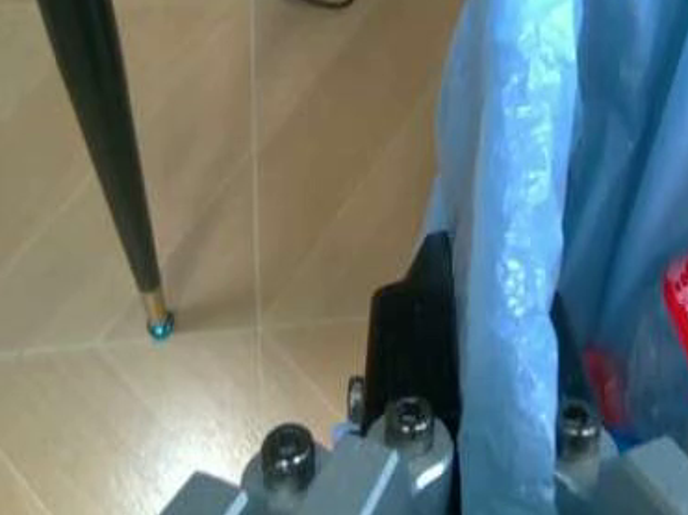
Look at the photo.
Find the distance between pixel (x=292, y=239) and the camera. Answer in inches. 32.9 inches
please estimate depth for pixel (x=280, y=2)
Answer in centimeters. 94.7 centimeters
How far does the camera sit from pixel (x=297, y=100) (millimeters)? 899 millimeters
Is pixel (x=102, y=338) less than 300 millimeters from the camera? no
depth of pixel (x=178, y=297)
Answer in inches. 31.9 inches
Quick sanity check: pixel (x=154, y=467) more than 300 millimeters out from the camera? yes
